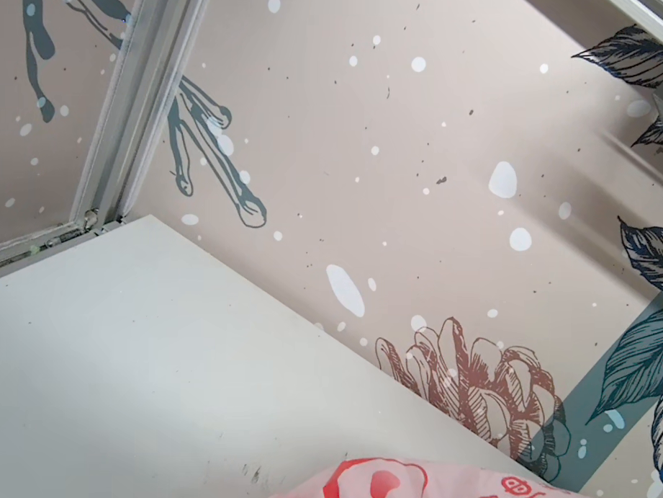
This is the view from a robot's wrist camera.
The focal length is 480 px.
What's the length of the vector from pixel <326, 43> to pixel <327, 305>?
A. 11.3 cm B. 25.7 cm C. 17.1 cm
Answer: B. 25.7 cm
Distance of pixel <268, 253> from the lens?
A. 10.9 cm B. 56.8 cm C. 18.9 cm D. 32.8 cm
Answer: B. 56.8 cm
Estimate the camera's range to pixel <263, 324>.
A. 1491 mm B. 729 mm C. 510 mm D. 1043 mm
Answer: C. 510 mm
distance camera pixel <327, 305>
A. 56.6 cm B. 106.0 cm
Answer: A. 56.6 cm
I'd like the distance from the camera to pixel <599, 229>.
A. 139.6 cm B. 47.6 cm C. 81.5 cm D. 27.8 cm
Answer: B. 47.6 cm
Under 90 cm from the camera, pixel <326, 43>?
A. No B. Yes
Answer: B. Yes
